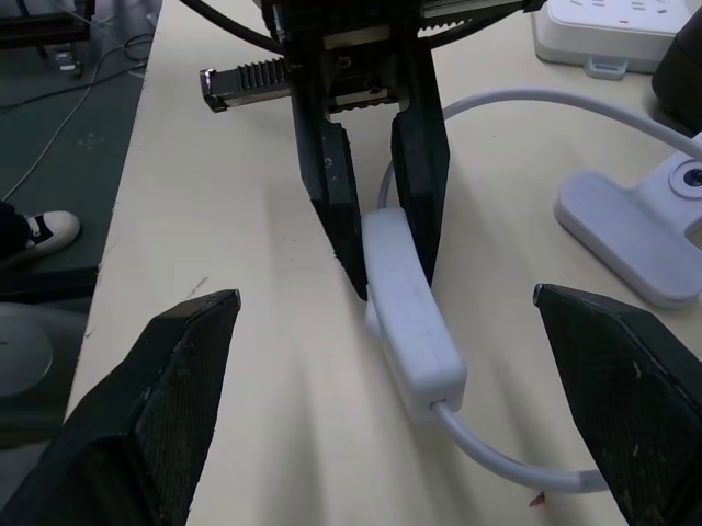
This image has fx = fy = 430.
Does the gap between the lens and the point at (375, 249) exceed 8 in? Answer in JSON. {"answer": false}
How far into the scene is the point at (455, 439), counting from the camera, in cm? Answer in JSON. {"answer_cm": 9.8}
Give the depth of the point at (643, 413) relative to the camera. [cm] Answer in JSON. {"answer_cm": 6.6}
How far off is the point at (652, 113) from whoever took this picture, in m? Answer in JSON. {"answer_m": 0.268}
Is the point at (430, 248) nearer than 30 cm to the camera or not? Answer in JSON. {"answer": true}
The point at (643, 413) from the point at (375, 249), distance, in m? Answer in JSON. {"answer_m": 0.070}
